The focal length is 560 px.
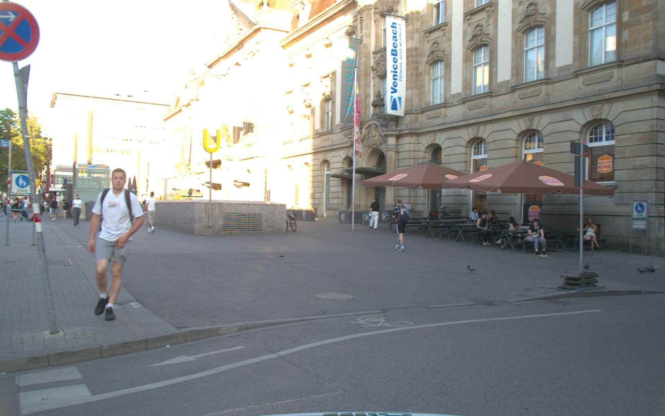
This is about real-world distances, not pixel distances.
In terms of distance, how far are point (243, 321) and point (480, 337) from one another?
3035mm

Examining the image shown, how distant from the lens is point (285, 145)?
55138mm

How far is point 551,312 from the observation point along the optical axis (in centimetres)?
900

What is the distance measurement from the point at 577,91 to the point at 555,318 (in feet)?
65.3

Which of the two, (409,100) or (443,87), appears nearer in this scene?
(443,87)

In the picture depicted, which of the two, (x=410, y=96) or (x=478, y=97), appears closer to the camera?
(x=478, y=97)

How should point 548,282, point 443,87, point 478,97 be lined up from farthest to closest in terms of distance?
point 443,87 > point 478,97 > point 548,282

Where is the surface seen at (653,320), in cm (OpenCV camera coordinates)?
(479, 168, 850)

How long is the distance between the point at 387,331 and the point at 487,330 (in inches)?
55.4

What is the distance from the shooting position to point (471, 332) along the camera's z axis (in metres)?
7.28

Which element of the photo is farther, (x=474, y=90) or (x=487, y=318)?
(x=474, y=90)

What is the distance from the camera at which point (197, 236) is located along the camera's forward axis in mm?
22962

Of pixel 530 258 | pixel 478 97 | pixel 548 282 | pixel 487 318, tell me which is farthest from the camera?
pixel 478 97

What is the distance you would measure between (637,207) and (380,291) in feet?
51.7

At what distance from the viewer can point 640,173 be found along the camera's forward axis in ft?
74.7

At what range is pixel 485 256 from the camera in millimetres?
18628

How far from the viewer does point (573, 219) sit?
25.3 m

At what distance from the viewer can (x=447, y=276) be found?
13.1 meters

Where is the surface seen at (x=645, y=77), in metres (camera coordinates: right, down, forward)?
(12.52, -4.94, 22.77)

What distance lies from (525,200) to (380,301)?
2156 centimetres

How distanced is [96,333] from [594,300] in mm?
8600

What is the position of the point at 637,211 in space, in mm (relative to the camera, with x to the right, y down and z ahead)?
(11701, 262, 21851)

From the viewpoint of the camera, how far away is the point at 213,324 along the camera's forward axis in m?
6.99
